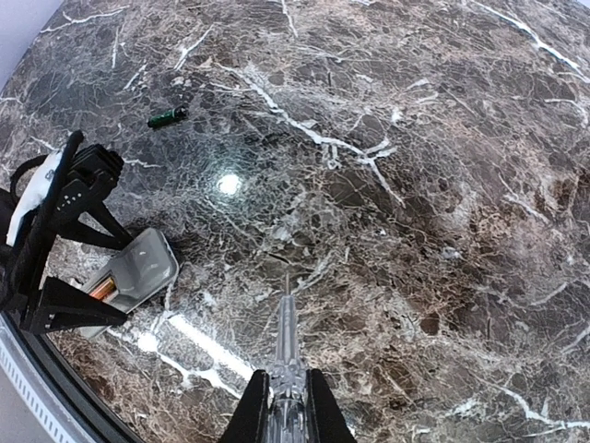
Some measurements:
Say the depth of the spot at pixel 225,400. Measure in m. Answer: Somewhere near 0.231 metres.
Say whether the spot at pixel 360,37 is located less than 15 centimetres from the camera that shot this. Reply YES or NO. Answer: NO
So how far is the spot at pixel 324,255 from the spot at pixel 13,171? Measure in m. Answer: 0.472 metres or so.
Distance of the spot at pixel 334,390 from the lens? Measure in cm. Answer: 21.6 centimetres or so.
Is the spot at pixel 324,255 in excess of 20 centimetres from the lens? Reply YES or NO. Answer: YES
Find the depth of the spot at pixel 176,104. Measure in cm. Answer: The depth is 29.6 centimetres.
